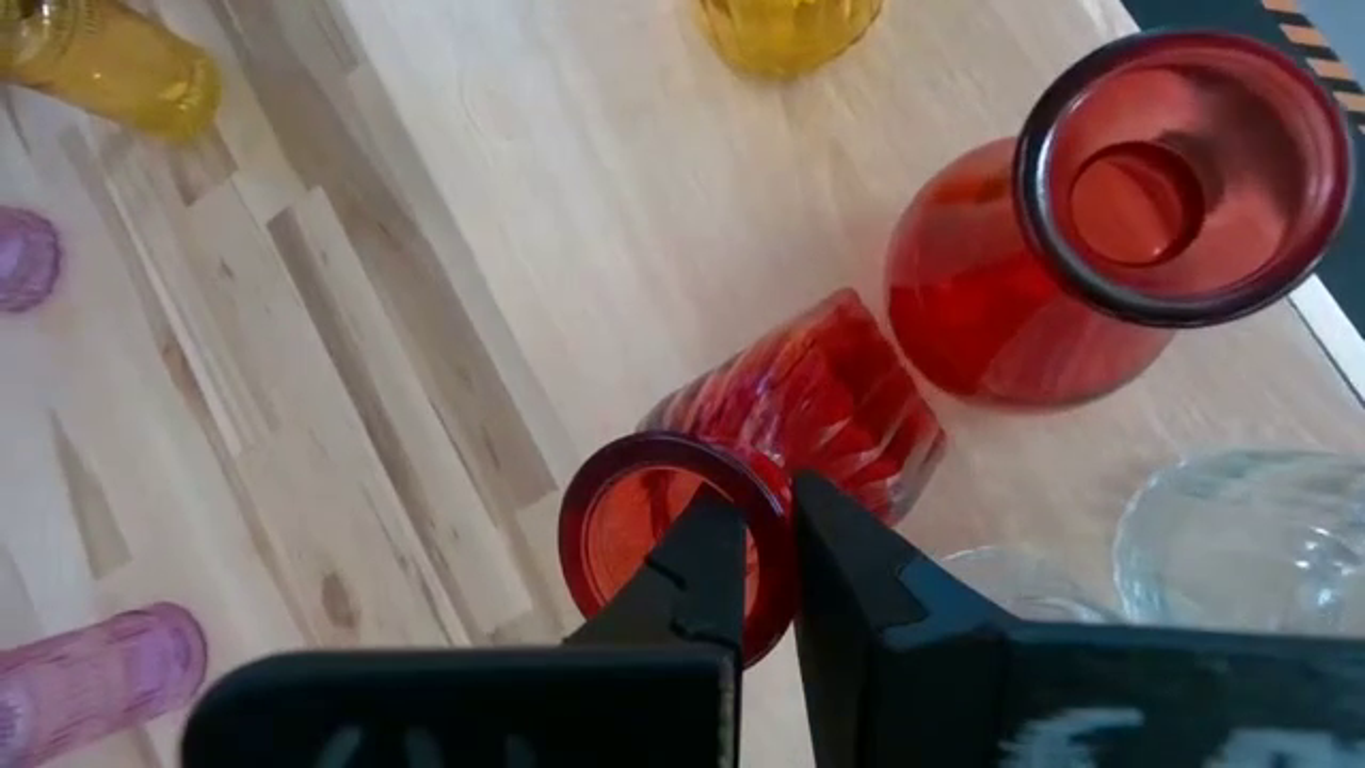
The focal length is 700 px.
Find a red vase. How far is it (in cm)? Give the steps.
Location: (1116, 227)
Endpoints: (1045, 94), (1174, 327)
Size in the image = sqrt((1174 - 1045)**2 + (327 - 94)**2) = 266 px
Physical size ~ 3.7 cm
Depth = focal length * physical size / size in the image = 700 * 3.7 / 266 = 9.7 cm
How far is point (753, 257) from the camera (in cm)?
21.2
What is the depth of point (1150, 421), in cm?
18.7
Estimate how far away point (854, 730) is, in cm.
7.6
